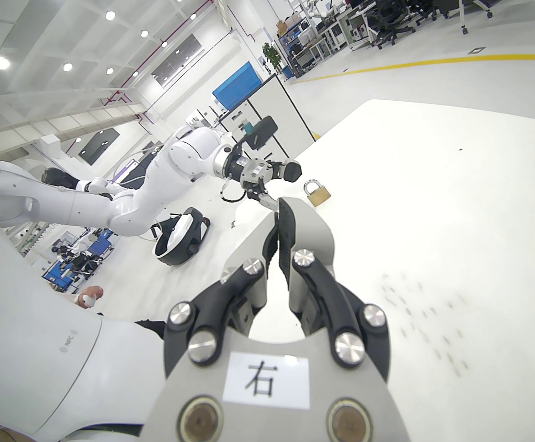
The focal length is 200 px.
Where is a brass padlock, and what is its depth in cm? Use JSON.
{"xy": [320, 195], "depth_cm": 43.7}
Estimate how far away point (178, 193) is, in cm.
48.5
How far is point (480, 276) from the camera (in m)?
0.197
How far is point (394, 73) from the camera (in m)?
2.537
